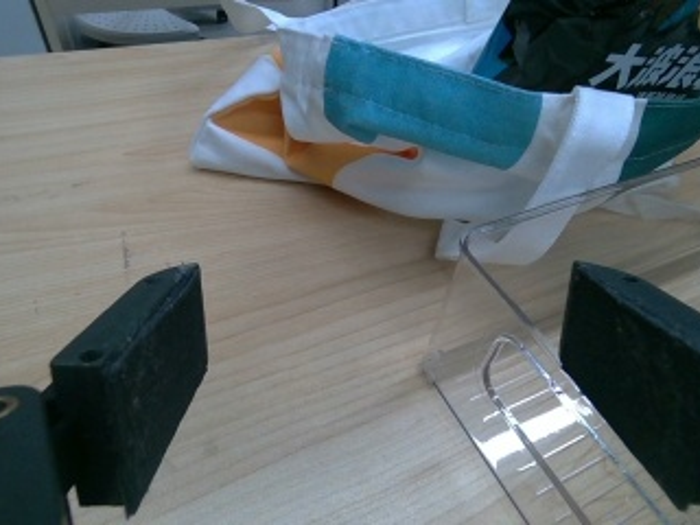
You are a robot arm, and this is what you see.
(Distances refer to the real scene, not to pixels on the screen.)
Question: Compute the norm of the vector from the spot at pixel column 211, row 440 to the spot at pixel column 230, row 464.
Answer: 1.3 cm.

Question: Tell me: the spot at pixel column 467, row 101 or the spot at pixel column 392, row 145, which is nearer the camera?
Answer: The spot at pixel column 467, row 101.

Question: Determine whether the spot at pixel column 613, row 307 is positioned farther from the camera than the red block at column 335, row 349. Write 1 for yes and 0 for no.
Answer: I don't see a red block.

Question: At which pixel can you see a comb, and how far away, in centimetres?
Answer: I'd need a view that shows the comb, and this one doesn't.

